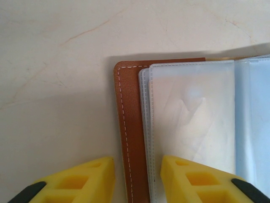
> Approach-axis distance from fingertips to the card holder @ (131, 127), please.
approximately 0.7 cm
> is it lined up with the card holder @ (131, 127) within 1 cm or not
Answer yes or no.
no
